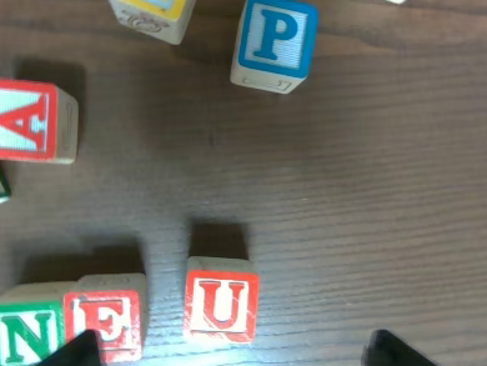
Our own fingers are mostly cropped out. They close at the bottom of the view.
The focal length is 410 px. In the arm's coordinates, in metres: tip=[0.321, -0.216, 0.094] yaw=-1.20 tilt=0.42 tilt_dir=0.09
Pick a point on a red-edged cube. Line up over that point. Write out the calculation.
Red-edged cube: at (221, 295)
Spot straight below the gripper: (206, 282)
Offset right in the picture ≈ 0.006 m
Offset up in the picture ≈ -0.006 m
Picture right, in the arm's axes = (cos(yaw), sin(yaw)) = (cos(-1.20), sin(-1.20)) = (0.362, -0.932)
Picture up, in the arm's axes = (-sin(yaw), cos(yaw)) = (0.932, 0.362)
Move = offset right * picture right + offset up * picture up = 0.006 * (0.362, -0.932) + (-0.006) * (0.932, 0.362) = (-0.003, -0.008) m
New position = tip + move = (0.321, -0.216) + (-0.003, -0.008) = (0.318, -0.224) m
Length of the move = sqrt((-0.003)^2 + (-0.008)^2) = 0.009 m
Lined up before the move (within 0.02 m)? 0.009 < 0.02, so yes
